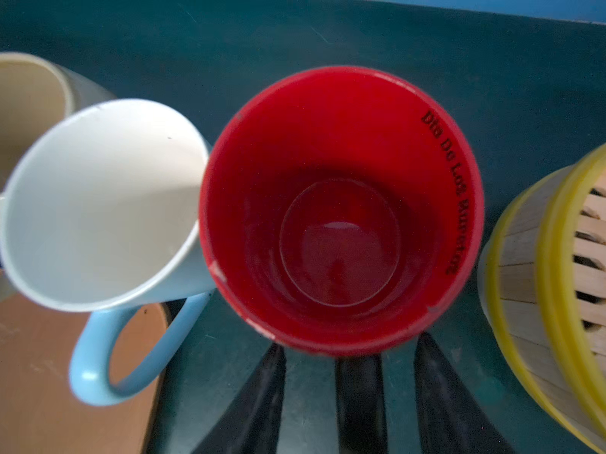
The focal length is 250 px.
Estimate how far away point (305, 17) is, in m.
0.25
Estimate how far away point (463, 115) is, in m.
0.22
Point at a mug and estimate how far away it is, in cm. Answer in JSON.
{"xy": [99, 224], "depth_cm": 12.0}
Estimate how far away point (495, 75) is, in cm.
23.6
